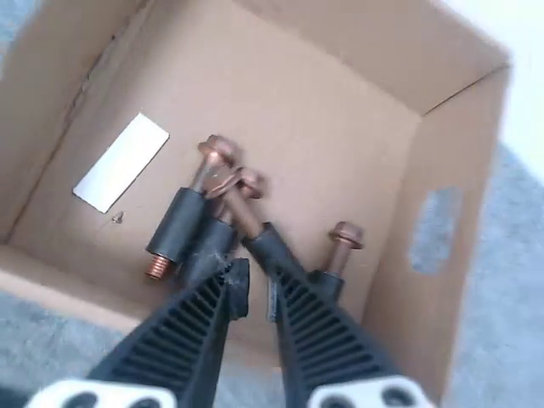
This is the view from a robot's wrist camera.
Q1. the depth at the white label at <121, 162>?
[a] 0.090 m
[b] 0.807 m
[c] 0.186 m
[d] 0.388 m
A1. c

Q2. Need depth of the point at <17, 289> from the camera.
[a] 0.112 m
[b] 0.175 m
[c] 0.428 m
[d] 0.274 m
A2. a

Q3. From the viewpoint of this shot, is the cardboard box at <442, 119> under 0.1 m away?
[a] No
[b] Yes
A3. a

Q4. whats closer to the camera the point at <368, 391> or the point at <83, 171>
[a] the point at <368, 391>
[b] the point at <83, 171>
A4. a

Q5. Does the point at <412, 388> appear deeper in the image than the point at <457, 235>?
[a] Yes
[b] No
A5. b

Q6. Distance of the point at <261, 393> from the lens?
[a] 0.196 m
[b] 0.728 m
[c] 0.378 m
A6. a

